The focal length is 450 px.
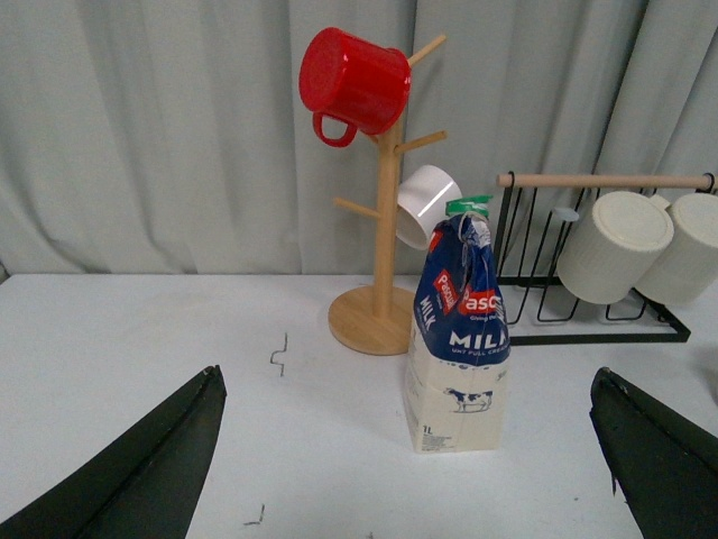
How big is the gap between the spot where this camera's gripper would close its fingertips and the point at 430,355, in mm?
244

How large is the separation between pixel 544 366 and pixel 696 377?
15.8cm

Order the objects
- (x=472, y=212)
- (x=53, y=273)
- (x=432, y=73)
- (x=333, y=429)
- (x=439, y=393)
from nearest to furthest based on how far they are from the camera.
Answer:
(x=472, y=212) → (x=439, y=393) → (x=333, y=429) → (x=432, y=73) → (x=53, y=273)

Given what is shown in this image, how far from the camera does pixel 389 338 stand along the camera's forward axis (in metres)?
0.496

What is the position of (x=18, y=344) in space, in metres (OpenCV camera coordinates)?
(-0.380, 0.076, 0.495)

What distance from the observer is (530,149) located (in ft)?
1.743

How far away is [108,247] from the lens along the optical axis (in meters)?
0.585

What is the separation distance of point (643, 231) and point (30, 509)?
1.570 ft

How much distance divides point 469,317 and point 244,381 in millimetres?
257

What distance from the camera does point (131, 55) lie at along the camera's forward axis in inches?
17.86

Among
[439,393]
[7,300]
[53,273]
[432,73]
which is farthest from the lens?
[53,273]

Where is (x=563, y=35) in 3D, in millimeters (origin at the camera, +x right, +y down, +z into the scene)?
(211, -248, 457)

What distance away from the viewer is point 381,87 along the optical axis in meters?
0.359

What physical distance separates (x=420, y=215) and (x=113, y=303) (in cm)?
39.9

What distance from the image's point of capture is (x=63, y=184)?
530mm

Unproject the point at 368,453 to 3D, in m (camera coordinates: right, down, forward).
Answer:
(0.008, 0.153, 0.386)

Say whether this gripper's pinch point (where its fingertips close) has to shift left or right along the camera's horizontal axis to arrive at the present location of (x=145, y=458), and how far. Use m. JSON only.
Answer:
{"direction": "left", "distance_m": 0.043}

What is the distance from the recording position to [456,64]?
0.453 metres

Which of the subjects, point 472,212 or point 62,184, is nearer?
point 472,212

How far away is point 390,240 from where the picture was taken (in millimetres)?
473

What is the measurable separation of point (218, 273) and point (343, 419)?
0.308 metres

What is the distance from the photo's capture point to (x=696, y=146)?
0.521 meters

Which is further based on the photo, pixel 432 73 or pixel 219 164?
pixel 219 164

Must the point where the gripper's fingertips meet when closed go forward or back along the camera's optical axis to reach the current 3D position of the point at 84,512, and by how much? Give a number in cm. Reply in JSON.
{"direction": "back", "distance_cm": 4.2}

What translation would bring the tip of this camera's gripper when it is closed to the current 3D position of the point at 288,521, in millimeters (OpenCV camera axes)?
(-61, 162, 231)

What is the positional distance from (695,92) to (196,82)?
0.536m

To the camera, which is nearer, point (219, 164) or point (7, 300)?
point (219, 164)
